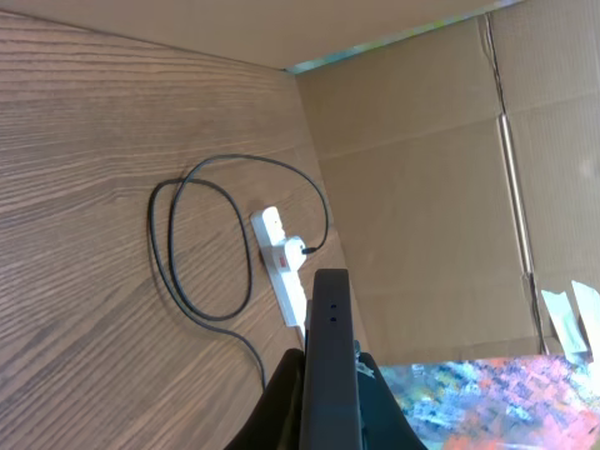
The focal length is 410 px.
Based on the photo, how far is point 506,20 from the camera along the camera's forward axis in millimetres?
807

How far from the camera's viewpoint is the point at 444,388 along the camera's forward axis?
1107mm

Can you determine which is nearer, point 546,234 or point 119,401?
point 119,401

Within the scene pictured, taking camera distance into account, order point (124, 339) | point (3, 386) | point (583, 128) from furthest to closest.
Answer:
point (583, 128)
point (124, 339)
point (3, 386)

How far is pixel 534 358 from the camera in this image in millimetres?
974

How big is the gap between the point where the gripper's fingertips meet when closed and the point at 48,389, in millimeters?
328

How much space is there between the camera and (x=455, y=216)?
3.091 feet

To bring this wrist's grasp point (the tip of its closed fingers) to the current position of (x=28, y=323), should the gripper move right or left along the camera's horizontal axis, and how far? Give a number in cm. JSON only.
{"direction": "left", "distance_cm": 21.7}

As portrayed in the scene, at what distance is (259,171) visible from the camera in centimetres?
73.1

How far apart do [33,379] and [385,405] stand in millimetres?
351

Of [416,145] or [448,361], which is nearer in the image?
[416,145]

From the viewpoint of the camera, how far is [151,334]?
438mm

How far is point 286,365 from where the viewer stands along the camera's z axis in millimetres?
82

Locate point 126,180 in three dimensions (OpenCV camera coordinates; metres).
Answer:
(-0.184, -0.047, 0.450)

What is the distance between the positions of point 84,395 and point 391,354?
2.942 feet

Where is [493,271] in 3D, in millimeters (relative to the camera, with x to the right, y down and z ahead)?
(467, 114, 943)

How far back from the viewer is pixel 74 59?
1.378 feet

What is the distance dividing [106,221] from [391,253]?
0.749 meters

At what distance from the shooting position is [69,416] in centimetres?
34.4

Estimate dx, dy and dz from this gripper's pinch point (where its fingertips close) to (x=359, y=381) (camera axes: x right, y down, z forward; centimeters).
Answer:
(0.4, -0.5, -2.1)

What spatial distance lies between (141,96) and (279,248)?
294 mm

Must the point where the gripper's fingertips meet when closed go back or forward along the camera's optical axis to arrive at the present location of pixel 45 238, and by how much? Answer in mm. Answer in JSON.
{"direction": "forward", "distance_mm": 262}

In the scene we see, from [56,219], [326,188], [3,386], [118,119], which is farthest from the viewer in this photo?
[326,188]

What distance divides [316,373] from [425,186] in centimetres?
93.6

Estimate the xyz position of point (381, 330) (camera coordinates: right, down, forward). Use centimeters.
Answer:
(22.7, 29.1, 110.2)

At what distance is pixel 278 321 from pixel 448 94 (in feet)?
2.022
